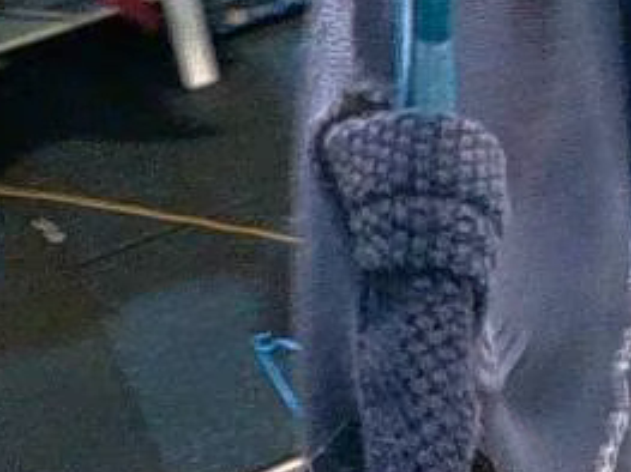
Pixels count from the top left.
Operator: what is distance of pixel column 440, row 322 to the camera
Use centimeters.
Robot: about 7.3 cm
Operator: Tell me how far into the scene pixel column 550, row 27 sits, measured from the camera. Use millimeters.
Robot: about 155 mm
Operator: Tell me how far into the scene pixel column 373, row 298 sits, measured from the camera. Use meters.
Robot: about 0.076 m
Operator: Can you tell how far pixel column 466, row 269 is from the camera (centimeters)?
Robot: about 7.4 cm
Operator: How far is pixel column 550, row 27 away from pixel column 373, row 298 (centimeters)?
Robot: about 9.4 cm
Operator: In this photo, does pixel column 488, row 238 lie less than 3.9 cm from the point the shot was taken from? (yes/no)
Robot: no
